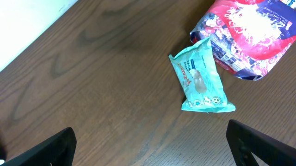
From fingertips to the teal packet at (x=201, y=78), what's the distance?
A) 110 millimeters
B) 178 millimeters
B) 178 millimeters

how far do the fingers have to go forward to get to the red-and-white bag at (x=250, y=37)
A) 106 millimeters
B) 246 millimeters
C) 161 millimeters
C) 161 millimeters

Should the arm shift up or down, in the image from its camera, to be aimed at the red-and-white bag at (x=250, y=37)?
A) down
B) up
B) up

